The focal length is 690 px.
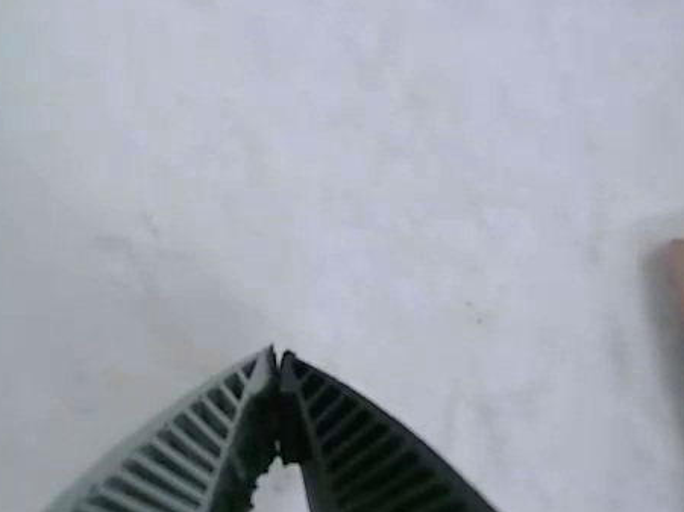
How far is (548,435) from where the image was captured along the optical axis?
13.1 centimetres

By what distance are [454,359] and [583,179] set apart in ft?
0.13

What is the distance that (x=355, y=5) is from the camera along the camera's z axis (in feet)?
0.41

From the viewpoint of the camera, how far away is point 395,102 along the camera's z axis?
0.410 feet

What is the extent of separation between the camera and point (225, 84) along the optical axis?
0.413ft

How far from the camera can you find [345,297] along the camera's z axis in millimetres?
129

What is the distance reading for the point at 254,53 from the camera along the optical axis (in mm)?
125

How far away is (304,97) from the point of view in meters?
0.13

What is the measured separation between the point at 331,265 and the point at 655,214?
2.29 inches

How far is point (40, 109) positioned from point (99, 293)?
0.120 feet

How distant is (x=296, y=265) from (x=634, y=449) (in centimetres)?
7.0

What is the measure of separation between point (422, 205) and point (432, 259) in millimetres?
10

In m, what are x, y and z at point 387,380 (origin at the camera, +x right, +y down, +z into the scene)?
(0.008, 0.024, 0.131)

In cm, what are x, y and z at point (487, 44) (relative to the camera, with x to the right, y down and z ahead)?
(2.6, -3.8, 12.4)

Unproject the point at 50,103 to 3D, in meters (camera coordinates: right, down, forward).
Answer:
(-0.055, -0.029, 0.127)

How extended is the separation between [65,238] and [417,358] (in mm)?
71

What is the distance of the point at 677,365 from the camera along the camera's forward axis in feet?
0.42

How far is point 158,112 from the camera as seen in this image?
0.13 meters
